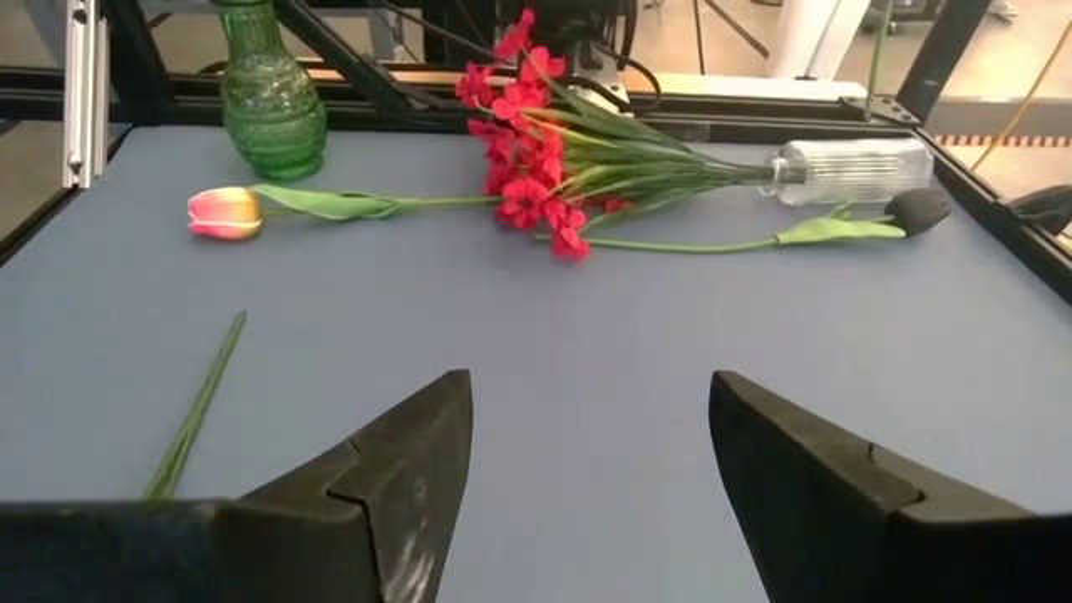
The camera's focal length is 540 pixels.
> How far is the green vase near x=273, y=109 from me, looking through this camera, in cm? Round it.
40
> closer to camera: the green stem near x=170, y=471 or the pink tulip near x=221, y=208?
green stem
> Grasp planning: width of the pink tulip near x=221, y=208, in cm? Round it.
5
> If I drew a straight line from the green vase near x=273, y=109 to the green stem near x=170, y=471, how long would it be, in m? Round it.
0.27
